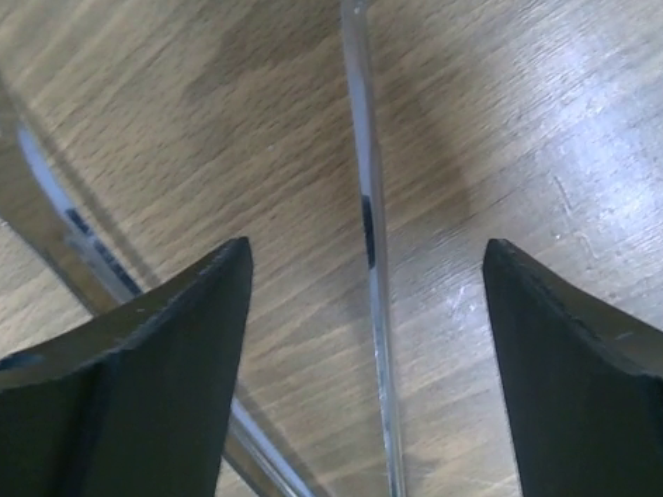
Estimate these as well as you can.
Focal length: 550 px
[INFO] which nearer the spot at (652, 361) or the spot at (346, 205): The spot at (652, 361)
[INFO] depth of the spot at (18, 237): 19 cm
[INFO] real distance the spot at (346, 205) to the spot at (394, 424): 8 cm
